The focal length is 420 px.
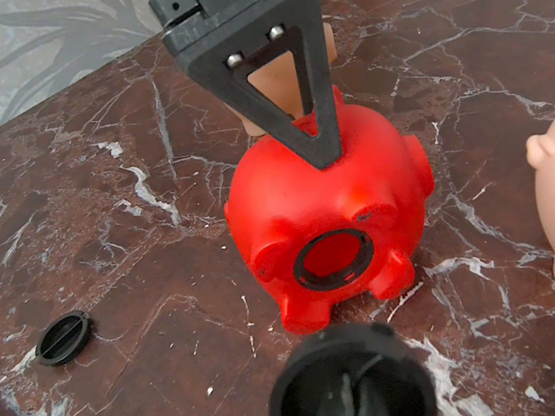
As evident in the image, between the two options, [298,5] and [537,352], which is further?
[537,352]

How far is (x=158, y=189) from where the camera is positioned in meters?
0.41

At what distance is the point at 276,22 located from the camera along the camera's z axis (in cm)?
17.8

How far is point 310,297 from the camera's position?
0.799 feet

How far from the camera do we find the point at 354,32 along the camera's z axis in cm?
48.8

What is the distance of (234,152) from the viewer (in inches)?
16.27

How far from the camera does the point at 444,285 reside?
25.4 centimetres

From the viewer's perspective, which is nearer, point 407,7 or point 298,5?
point 298,5

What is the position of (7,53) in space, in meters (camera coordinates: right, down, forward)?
(-0.373, -0.208, 0.652)

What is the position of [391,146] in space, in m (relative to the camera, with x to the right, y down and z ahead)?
(0.061, -0.031, 0.218)

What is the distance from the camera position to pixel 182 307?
318mm

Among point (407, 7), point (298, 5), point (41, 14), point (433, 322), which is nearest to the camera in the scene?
point (298, 5)

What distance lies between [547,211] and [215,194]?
0.862 ft

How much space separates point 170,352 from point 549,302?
0.23 meters

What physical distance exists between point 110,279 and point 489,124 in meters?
0.32

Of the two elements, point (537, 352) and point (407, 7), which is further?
point (407, 7)

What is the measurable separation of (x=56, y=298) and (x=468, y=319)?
30.3 cm

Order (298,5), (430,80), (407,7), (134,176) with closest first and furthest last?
(298,5) < (430,80) < (134,176) < (407,7)

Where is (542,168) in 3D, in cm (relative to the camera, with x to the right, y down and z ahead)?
(13.5, -1.8, 19.8)

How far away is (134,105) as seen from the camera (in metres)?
0.54

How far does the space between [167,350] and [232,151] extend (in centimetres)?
17.7

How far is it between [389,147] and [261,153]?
0.07 metres

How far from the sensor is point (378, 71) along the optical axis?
42.0 cm
